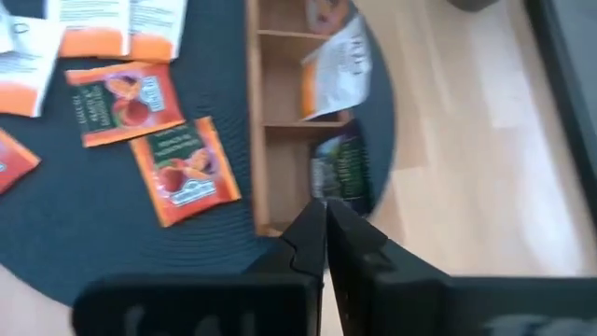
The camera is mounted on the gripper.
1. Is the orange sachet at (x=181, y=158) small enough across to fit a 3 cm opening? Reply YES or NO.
NO
